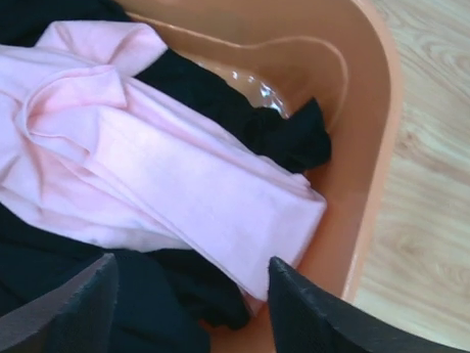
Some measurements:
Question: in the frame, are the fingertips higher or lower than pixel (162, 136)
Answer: lower

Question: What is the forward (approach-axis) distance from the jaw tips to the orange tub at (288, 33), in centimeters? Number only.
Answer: 20.8

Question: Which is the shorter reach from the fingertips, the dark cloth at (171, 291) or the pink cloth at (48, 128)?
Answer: dark cloth

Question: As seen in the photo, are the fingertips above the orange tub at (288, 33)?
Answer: no

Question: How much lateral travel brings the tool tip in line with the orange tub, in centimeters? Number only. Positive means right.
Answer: 6.9

